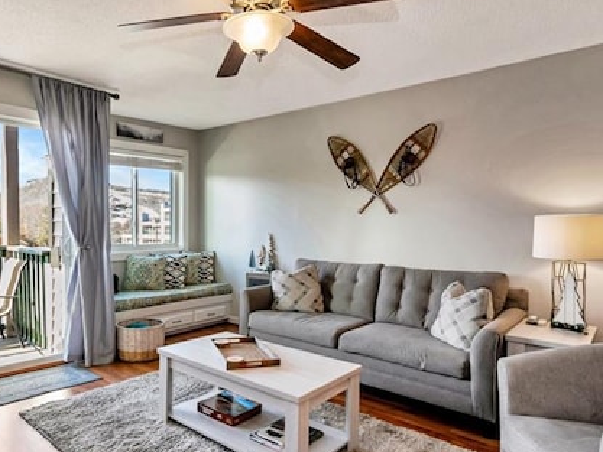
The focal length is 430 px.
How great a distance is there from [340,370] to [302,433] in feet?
1.50

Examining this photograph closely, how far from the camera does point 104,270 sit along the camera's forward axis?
12.3ft

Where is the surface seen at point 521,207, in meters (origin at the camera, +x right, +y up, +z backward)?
(1.62, 0.13, -3.38)

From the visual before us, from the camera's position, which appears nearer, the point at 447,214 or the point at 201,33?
the point at 201,33

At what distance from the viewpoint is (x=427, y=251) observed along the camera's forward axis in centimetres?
382

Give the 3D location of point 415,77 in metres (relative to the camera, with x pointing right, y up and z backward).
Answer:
(0.92, 1.22, -3.64)

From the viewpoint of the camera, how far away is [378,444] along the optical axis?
2499 mm

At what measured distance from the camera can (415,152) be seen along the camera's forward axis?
385 centimetres

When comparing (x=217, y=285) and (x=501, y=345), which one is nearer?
(x=501, y=345)

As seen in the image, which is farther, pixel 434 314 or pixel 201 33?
pixel 434 314

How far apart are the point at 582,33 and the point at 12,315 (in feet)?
16.7

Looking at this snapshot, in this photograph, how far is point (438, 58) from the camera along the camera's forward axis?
3.24 metres

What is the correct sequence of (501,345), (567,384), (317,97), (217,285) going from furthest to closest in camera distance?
(217,285)
(317,97)
(501,345)
(567,384)

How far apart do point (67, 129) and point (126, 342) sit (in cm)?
197

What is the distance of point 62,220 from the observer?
3.77m

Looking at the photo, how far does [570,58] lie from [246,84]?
239cm

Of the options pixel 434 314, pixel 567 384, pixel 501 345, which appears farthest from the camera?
pixel 434 314

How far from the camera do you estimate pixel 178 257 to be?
496 cm

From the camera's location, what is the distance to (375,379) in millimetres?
3100

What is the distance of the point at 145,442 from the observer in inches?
92.0

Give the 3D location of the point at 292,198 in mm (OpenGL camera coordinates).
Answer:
(-114, 296, -4690)

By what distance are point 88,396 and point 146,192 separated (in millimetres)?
2715

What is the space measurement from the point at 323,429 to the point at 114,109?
12.2ft
